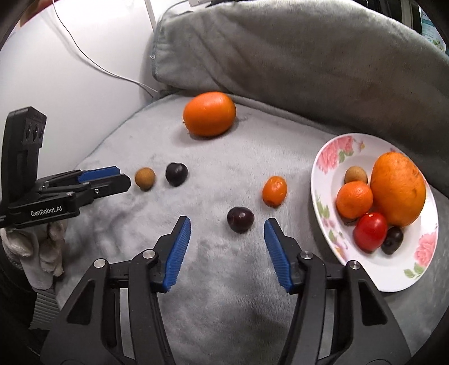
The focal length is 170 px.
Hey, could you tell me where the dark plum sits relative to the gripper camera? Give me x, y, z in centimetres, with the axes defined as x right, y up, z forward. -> (1.3, -3.6, 14.2)
